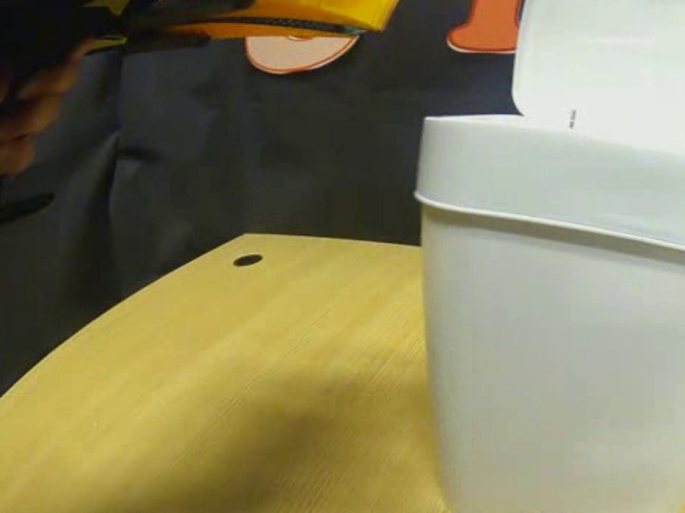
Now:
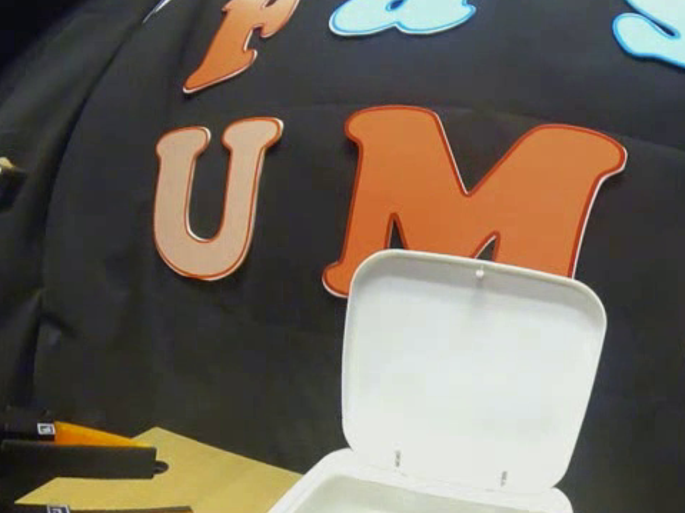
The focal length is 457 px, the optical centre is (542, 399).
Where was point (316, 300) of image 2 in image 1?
[440, 60]
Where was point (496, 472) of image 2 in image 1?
[682, 132]
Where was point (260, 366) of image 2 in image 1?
[375, 138]
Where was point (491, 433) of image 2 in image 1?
[678, 105]
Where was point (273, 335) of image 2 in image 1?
[392, 103]
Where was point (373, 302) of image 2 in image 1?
out of view
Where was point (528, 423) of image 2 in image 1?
out of view
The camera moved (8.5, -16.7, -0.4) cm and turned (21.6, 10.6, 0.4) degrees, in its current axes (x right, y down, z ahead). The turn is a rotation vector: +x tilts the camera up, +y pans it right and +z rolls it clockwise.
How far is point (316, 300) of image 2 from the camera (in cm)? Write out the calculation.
In image 1: (440, 60)
Lens distortion: too large to triangulate
Depth: about 57.5 cm
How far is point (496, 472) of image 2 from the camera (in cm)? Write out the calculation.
In image 1: (682, 132)
Lens distortion: too large to triangulate
Depth: about 37.3 cm
